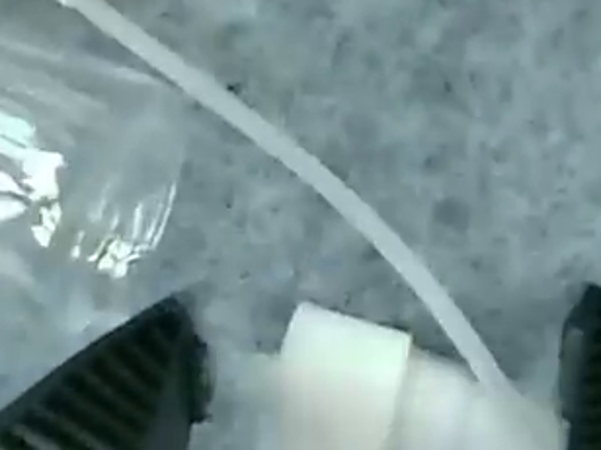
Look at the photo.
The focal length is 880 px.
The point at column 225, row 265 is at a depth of fourteen centimetres.
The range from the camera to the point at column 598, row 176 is eleven centimetres.
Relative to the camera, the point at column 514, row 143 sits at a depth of eleven centimetres.
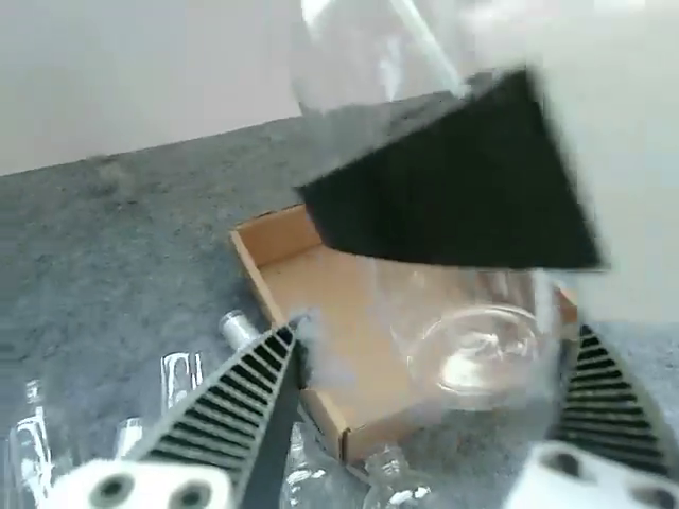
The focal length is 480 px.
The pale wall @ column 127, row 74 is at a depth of forty centimetres.
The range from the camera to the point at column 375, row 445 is twenty-four centimetres.
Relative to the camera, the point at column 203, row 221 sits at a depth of thirty-seven centimetres.
